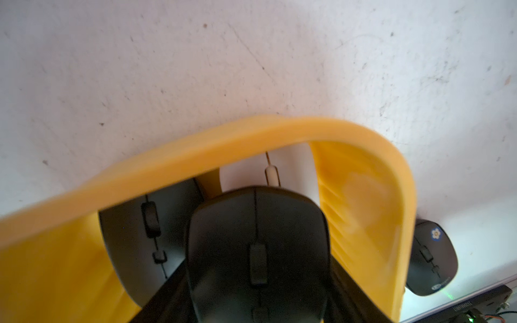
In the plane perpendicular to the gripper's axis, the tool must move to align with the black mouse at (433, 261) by 0.165m to the right and 0.070m down.
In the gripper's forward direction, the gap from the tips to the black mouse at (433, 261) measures 0.048m.
